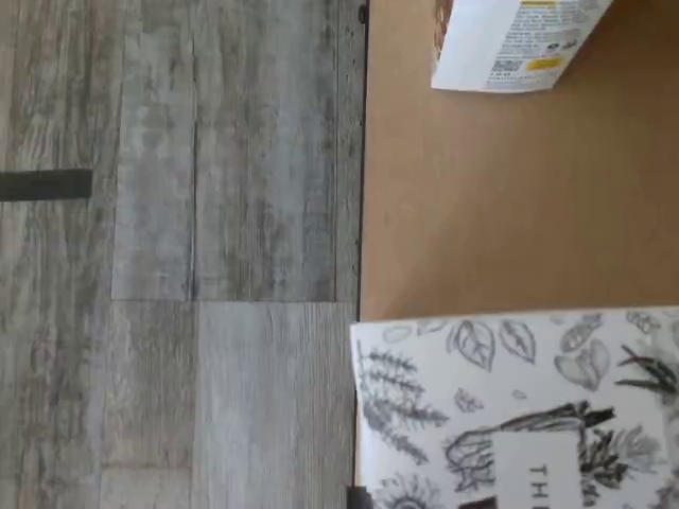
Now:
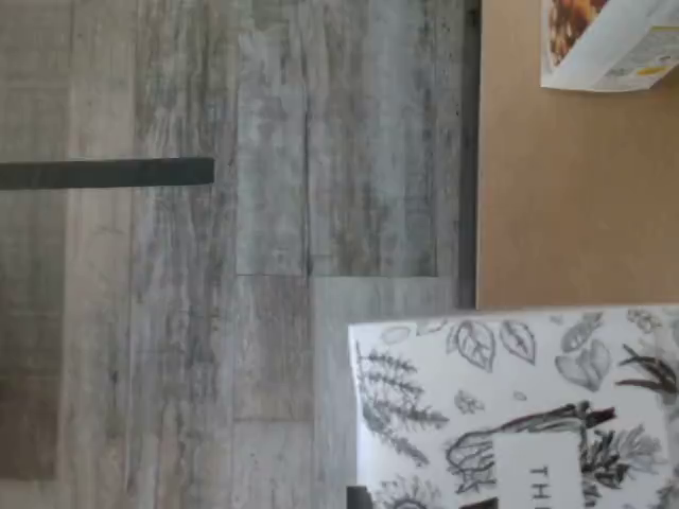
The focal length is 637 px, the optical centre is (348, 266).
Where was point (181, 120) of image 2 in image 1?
[59, 128]
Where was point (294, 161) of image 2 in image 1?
[181, 174]
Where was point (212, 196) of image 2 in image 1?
[89, 212]
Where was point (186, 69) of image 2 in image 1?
[67, 74]
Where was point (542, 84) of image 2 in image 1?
[432, 85]
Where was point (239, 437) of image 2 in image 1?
[107, 485]
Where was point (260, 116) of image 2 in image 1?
[145, 124]
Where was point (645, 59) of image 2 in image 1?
[530, 48]
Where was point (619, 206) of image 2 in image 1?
[517, 219]
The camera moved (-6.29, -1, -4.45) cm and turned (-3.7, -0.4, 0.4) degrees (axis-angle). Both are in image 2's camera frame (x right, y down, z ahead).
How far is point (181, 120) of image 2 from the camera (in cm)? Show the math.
Match in image 1: (59, 128)
Lens distortion: small
Corrected for the turn = (59, 128) rotated by (3.7, 0.4, -0.4) degrees = (59, 87)
Disparity in x = 59 − 181 = -122 px
Pixels from centre = 59 − 348 = -289 px
Depth = (focal length × move right − pixels from centre × move ahead) ÷ disparity = (637 × (-6.29) − (-289) × (-4.45)) ÷ (-122) = (-4006.73 − 1286.05) ÷ (-122) = -5292.78 ÷ (-122) = 43.4 cm
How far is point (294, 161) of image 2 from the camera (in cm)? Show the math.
Match in image 1: (181, 174)
Lens distortion: small
Corrected for the turn = (181, 174) rotated by (3.7, 0.4, -0.4) degrees = (183, 133)
Disparity in x = 183 − 294 = -111 px
Pixels from centre = 183 − 348 = -165 px
Depth = (focal length × move right − pixels from centre × move ahead) ÷ disparity = (637 × (-6.29) − (-165) × (-4.45)) ÷ (-111) = (-4006.73 − 734.25) ÷ (-111) = -4740.98 ÷ (-111) = 42.7 cm
